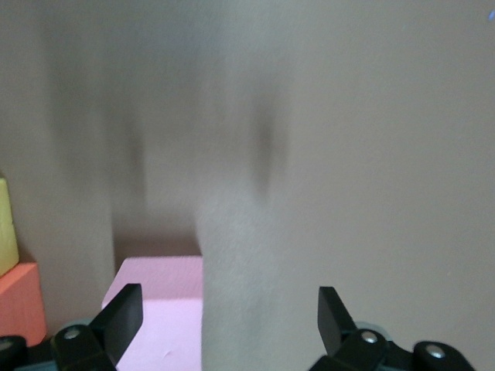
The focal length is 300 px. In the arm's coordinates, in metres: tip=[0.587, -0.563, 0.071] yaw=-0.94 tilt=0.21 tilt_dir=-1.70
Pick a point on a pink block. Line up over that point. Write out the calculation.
Pink block: pixel (165, 343)
Going straight down, the gripper lands at: (221, 244)
Gap right in the picture ≈ -0.039 m
Gap up in the picture ≈ -0.032 m
Picture right, in the arm's axes = (cos(yaw), sin(yaw)) = (cos(-0.94), sin(-0.94)) = (0.590, -0.808)
Picture up, in the arm's axes = (-sin(yaw), cos(yaw)) = (0.808, 0.590)
Move = gap right × picture right + gap up × picture up = -0.039 × (0.590, -0.808) + (-0.032) × (0.808, 0.590) = (-0.049, 0.013) m
New position = tip + move = (0.587, -0.563) + (-0.049, 0.013) = (0.538, -0.550) m
Length of the move = √((-0.049)² + 0.013²) = 0.051 m
Lined up before moving (within 0.02 m)? 0.051 ≥ 0.02, so no
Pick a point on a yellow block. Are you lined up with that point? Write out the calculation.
Yellow block: pixel (9, 253)
Going straight down, the gripper lands at: (221, 244)
Gap right in the picture ≈ -0.148 m
Gap up in the picture ≈ 0.010 m, after correcting for the viewing angle (in raw pixels, the point is below the landing spot)
Picture right, in the arm's axes = (cos(yaw), sin(yaw)) = (cos(-0.94), sin(-0.94)) = (0.590, -0.808)
Picture up, in the arm's axes = (-sin(yaw), cos(yaw)) = (0.808, 0.590)
Move = gap right × picture right + gap up × picture up = -0.148 × (0.590, -0.808) + 0.010 × (0.808, 0.590) = (-0.079, 0.125) m
New position = tip + move = (0.587, -0.563) + (-0.079, 0.125) = (0.508, -0.438) m
Length of the move = √((-0.079)² + 0.125²) = 0.148 m
Lined up (within 0.02 m)? 0.148 ≥ 0.02, so no
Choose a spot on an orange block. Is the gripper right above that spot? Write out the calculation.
Orange block: pixel (21, 301)
Going straight down, the gripper lands at: (221, 244)
Gap right in the picture ≈ -0.140 m
Gap up in the picture ≈ -0.022 m
Picture right, in the arm's axes = (cos(yaw), sin(yaw)) = (cos(-0.94), sin(-0.94)) = (0.590, -0.808)
Picture up, in the arm's axes = (-sin(yaw), cos(yaw)) = (0.808, 0.590)
Move = gap right × picture right + gap up × picture up = -0.140 × (0.590, -0.808) + (-0.022) × (0.808, 0.590) = (-0.100, 0.100) m
New position = tip + move = (0.587, -0.563) + (-0.100, 0.100) = (0.487, -0.463) m
Length of the move = √((-0.100)² + 0.100²) = 0.141 m
Lined up (within 0.02 m)? 0.141 ≥ 0.02, so no
